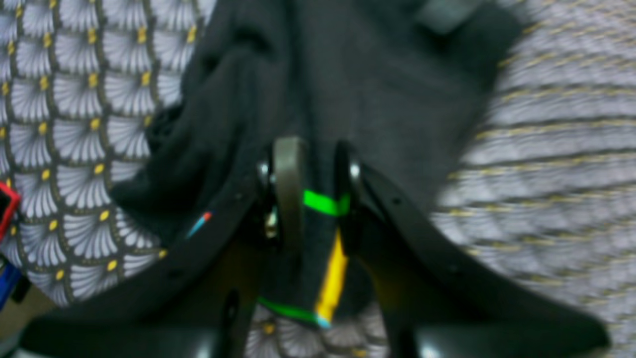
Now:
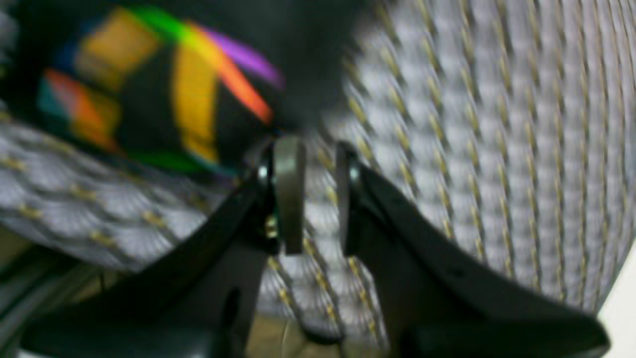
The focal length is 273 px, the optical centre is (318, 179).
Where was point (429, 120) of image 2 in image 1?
hidden
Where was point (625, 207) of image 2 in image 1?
out of view
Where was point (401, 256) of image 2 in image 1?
on the gripper
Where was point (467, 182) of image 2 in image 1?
hidden
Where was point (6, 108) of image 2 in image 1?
[128, 218]
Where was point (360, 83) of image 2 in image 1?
hidden
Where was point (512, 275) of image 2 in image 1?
out of view
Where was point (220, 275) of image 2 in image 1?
on the gripper
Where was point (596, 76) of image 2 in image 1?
out of view
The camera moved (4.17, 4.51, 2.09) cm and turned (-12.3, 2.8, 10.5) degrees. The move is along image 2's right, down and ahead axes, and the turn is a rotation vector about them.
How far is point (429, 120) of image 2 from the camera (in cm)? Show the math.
In image 1: hidden, so can't triangulate
Estimated depth: about 18.5 cm
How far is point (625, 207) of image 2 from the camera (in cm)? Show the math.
In image 1: out of view, so can't triangulate
Estimated depth: about 25.3 cm
